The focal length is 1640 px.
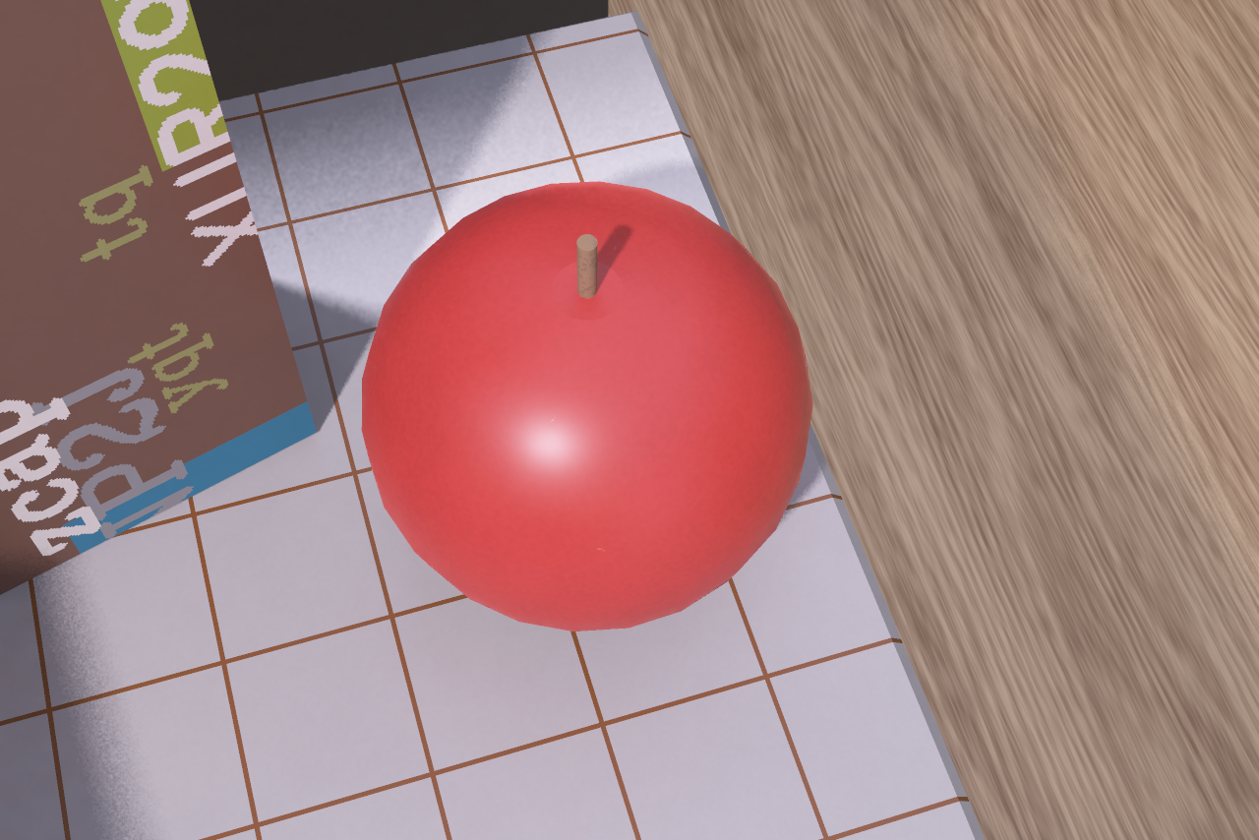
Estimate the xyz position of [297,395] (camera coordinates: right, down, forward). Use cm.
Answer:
(-5.0, -0.4, 24.8)

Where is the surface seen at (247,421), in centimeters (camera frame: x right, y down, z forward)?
(-5.7, 0.0, 24.6)

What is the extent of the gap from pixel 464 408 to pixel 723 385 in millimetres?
32

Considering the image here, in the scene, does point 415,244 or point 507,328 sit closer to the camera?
point 507,328

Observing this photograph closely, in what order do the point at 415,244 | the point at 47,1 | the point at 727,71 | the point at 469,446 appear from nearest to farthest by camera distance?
1. the point at 47,1
2. the point at 469,446
3. the point at 415,244
4. the point at 727,71

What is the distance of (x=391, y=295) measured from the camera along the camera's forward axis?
0.732 feet

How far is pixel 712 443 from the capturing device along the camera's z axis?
0.205 metres

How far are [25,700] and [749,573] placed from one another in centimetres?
10.8

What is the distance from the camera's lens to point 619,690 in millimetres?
240

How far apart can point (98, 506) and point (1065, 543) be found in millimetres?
1064

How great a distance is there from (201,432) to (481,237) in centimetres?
5.8

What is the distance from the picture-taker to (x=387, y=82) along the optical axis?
297mm

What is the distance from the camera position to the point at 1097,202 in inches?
54.36

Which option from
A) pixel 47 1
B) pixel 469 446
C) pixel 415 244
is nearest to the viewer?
pixel 47 1

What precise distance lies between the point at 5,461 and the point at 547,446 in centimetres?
7.7

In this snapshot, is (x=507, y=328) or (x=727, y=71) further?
(x=727, y=71)

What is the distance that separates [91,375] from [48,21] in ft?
0.200

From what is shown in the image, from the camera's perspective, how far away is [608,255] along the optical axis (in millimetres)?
209

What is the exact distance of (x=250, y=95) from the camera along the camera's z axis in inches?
11.59

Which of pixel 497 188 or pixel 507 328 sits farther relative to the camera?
pixel 497 188

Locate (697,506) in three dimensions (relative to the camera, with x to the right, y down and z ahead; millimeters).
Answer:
(9, 11, 206)

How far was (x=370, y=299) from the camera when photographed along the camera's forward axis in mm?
273

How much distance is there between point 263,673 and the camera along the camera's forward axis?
0.789 ft
